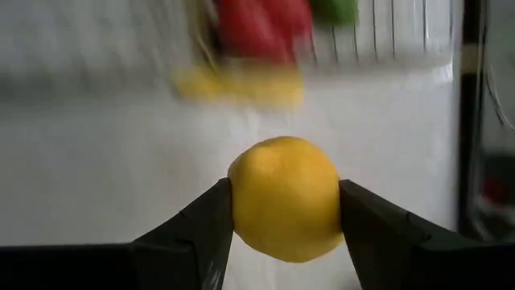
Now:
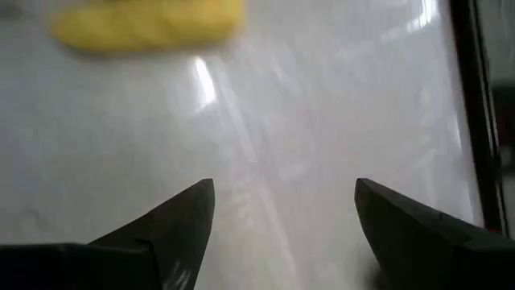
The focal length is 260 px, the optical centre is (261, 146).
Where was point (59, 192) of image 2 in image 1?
[161, 202]
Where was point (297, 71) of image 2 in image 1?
[339, 149]
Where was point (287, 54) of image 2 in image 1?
[335, 136]
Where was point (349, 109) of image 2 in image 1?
[371, 185]
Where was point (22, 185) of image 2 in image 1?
[140, 192]
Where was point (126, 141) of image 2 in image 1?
[212, 177]
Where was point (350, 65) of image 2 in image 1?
[379, 152]
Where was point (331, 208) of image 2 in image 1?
[340, 257]
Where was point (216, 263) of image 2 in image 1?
[246, 278]
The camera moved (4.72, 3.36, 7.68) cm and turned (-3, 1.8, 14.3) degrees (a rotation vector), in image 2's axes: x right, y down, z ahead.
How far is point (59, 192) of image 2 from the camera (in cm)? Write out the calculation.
In image 1: (161, 202)
Lens distortion: small
With the camera's turn undone = (161, 202) rotated by (3, -1.8, -14.3) degrees = (168, 212)
Parallax in x = 168 - 59 = 109 px
Pixels from centre = 168 - 261 = -93 px
Depth = (focal length * move right - pixels from centre * move ahead) / parallax = (260 * 4.72 - (-93) * 7.68) / 109 = (1227.2 - (-714.24)) / 109 = 1941.44 / 109 = 17.8 cm
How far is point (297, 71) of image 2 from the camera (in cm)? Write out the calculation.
In image 1: (339, 149)
Lens distortion: small
With the camera's turn undone = (339, 149) rotated by (3, -1.8, -14.3) degrees = (327, 117)
Parallax in y = 117 - 71 = 46 px
Pixels from centre = 117 - 146 = -29 px
Depth = (focal length * move down - pixels from centre * move ahead) / parallax = (260 * 3.36 - (-29) * 7.68) / 46 = (873.6 - (-222.72)) / 46 = 1096.32 / 46 = 23.8 cm
